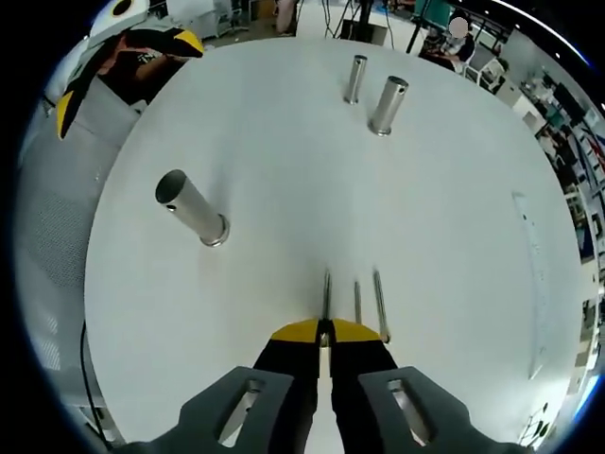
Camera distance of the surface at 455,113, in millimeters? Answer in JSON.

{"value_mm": 231}

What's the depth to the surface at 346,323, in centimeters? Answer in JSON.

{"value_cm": 9.8}

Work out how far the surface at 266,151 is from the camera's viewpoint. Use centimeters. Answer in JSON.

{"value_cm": 16.5}

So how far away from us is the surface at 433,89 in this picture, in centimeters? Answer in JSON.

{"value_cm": 25.4}

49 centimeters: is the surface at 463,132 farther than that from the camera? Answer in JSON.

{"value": false}

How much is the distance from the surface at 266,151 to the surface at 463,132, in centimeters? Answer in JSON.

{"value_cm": 28.1}

